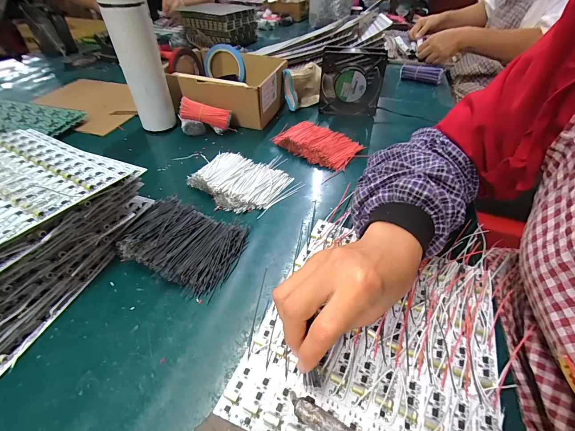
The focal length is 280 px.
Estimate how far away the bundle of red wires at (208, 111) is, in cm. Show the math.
Edges: (179, 106), (230, 120)
Real size ≈ 9.5 cm
Size in the image = √((230 − 179)² + (120 − 106)²) = 53 px
Depth = focal length × real size / size in the image = 280 × 9.5 / 53 = 50.2 cm
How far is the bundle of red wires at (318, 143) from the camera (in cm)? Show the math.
Edges: (279, 132), (352, 158)
Real size ≈ 13.7 cm
Size in the image = √((352 − 279)² + (158 − 132)²) = 77 px
Depth = focal length × real size / size in the image = 280 × 13.7 / 77 = 49.8 cm
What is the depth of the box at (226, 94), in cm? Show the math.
Edges: (167, 78), (283, 98)
Real size ≈ 24.6 cm
Size in the image = √((283 − 167)² + (98 − 78)²) = 118 px
Depth = focal length × real size / size in the image = 280 × 24.6 / 118 = 58.4 cm
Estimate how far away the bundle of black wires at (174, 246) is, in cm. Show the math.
Edges: (137, 218), (234, 268)
Real size ≈ 12.7 cm
Size in the image = √((234 − 137)² + (268 − 218)²) = 109 px
Depth = focal length × real size / size in the image = 280 × 12.7 / 109 = 32.6 cm
